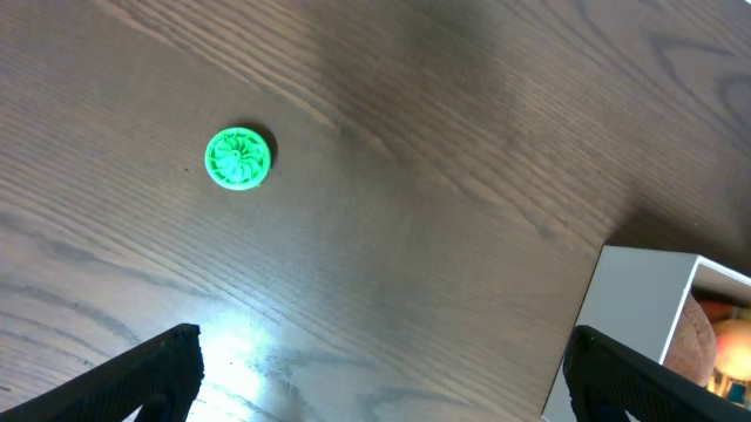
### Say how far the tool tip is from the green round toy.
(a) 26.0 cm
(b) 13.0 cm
a

